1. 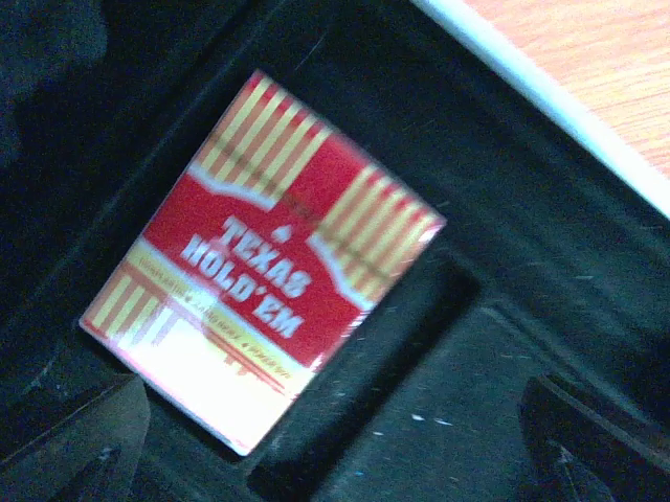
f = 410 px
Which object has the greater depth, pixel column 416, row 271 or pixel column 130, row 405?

pixel column 416, row 271

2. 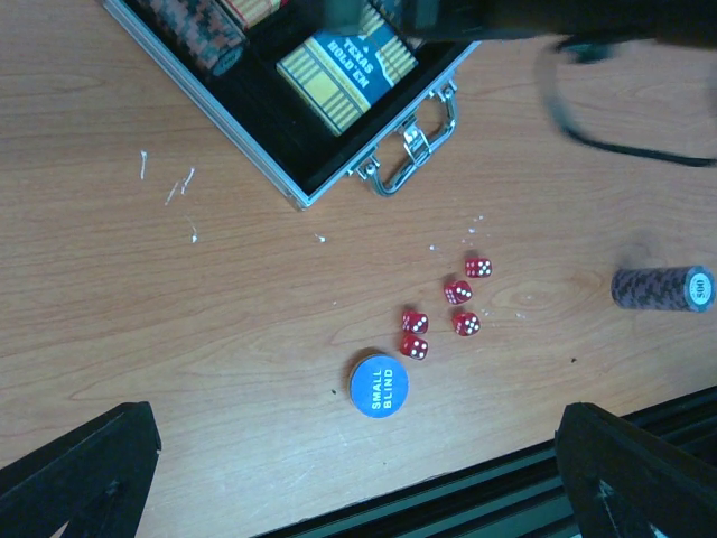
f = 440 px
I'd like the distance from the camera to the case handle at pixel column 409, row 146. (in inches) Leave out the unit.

13.5

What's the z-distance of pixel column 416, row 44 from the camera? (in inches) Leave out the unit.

13.3

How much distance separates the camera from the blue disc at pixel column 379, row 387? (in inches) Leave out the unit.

13.0

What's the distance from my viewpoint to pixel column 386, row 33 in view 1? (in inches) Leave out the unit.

5.1

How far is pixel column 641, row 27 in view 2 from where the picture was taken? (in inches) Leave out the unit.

5.2

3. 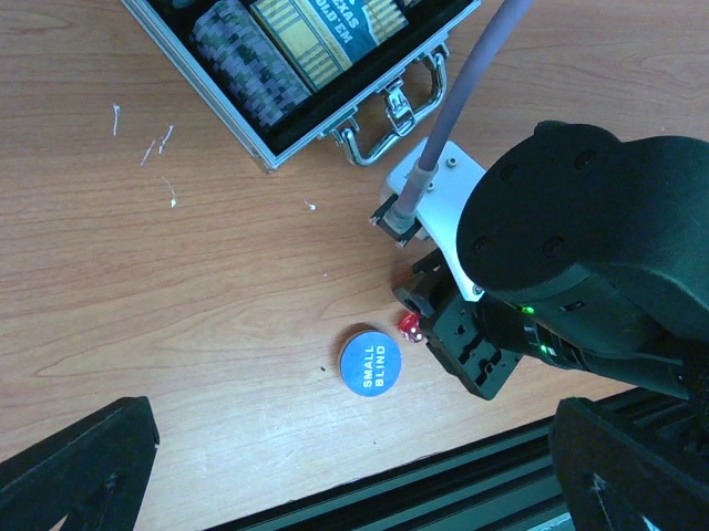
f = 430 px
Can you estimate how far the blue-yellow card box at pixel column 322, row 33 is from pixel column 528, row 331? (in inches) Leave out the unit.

8.9

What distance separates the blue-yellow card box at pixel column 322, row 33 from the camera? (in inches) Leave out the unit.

11.1

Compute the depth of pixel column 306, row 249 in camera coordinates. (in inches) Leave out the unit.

12.1

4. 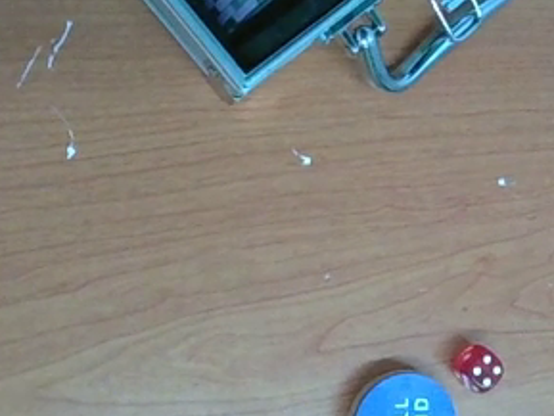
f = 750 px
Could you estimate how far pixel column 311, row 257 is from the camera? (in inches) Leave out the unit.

12.4

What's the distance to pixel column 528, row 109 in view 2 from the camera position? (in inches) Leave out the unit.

15.8

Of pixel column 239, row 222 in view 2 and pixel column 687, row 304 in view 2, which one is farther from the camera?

pixel column 687, row 304 in view 2

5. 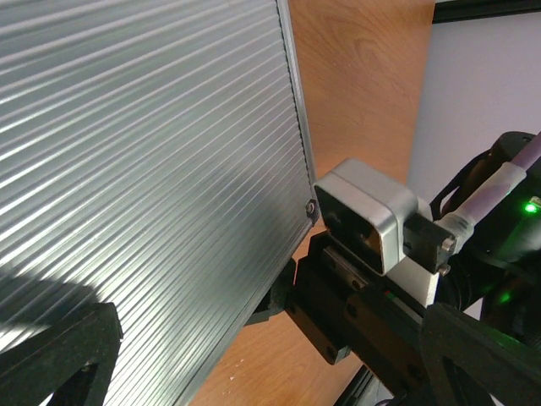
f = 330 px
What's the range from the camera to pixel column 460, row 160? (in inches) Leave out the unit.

26.3

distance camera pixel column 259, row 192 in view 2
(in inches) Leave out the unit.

12.6

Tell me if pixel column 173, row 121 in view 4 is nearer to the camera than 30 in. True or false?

true

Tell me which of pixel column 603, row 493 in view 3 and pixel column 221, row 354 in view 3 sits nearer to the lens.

pixel column 603, row 493 in view 3

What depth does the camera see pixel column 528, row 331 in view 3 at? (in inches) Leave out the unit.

8.0

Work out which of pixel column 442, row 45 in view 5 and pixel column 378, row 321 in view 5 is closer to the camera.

pixel column 378, row 321 in view 5

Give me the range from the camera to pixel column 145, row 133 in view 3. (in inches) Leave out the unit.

10.6

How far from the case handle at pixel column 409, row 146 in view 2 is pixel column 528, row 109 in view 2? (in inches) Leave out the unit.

5.6

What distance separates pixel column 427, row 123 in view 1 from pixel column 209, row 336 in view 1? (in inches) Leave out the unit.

3.8

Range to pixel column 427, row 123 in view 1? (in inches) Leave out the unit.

5.3

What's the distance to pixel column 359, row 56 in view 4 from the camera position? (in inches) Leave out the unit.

12.8

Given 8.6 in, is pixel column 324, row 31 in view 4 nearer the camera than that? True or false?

false

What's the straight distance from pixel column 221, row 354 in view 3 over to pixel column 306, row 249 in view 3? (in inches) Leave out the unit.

3.6

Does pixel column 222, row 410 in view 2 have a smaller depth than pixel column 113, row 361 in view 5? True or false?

false

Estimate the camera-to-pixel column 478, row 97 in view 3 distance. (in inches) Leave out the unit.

14.0

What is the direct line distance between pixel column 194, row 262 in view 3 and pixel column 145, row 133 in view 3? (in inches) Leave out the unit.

3.4

